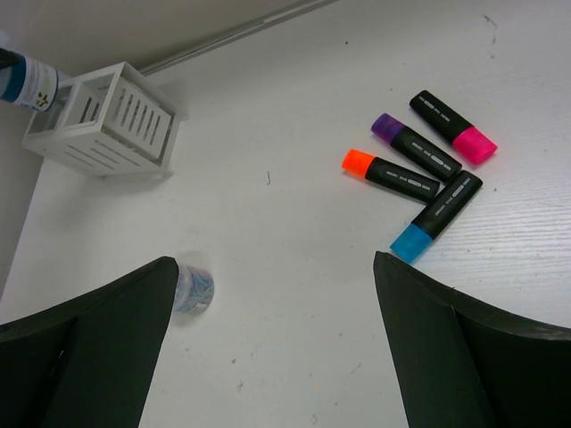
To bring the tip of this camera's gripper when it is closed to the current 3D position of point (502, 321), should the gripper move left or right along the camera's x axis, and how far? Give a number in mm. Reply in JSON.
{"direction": "right", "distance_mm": 52}

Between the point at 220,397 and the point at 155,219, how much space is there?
0.882ft

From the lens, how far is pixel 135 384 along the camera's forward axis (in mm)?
107

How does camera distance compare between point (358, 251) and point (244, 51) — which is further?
point (244, 51)

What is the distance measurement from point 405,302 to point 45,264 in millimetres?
691

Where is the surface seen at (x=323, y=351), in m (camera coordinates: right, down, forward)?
(0.036, 0.136, 0.354)

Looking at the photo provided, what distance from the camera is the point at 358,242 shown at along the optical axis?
1.227 feet

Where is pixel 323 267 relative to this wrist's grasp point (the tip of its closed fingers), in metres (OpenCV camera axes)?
(0.044, 0.035, 0.234)

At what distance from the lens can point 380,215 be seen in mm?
373

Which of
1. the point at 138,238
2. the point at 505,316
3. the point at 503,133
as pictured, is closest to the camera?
the point at 505,316

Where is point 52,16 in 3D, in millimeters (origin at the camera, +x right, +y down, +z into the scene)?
(-422, -360, 627)

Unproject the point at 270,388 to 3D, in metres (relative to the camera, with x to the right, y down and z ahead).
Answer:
(-0.017, 0.179, 0.365)

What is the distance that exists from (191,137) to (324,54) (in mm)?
234

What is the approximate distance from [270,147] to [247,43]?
21.4 cm

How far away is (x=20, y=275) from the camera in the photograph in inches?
25.22

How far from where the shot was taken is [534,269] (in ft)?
0.974

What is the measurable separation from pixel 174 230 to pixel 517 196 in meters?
0.414

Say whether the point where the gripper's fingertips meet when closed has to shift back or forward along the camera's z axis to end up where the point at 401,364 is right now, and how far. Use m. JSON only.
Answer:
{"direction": "back", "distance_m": 0.034}

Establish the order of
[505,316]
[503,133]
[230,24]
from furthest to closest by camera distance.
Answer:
[230,24]
[503,133]
[505,316]

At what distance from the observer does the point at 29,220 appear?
69.0 cm

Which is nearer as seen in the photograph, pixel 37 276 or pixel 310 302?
pixel 310 302

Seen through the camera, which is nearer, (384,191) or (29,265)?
(384,191)

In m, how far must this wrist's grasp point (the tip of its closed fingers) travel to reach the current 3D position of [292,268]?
0.253

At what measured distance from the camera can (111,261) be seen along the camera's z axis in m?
0.541

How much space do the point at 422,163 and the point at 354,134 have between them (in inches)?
3.65

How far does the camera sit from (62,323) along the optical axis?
7.9 centimetres

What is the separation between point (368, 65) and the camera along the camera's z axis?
1.449ft
